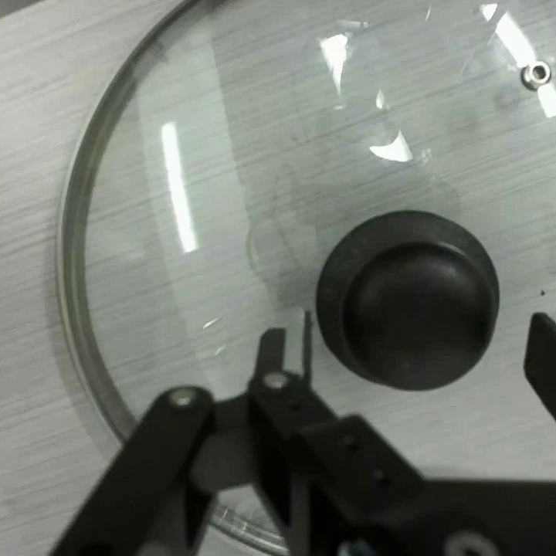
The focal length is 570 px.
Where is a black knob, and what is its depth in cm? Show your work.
Pixel: (408, 286)
Endpoints: (321, 274), (494, 324)
Apparent size = √((494 - 321)² + (324 - 274)²) = 180 px
Actual size ≈ 5.8 cm
Distance = focal length × actual size / apparent size = 570 × 5.8 / 180 = 18.4 cm
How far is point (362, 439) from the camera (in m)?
0.10
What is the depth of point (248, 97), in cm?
20.8
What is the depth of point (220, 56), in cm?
20.5
